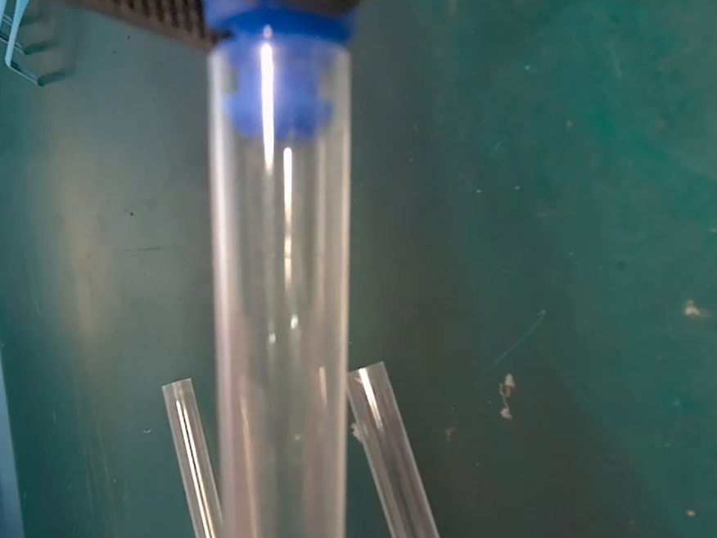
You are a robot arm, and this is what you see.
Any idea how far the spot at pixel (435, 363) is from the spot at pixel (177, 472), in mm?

about 175 mm

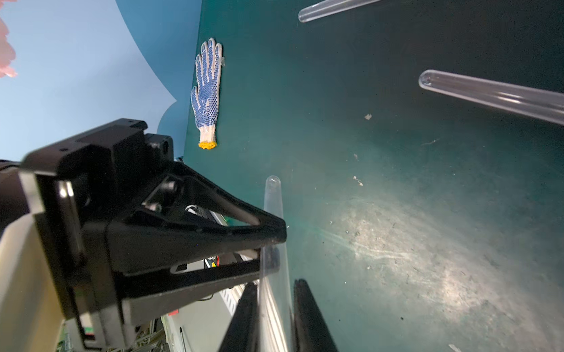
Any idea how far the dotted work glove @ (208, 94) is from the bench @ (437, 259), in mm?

about 451 mm

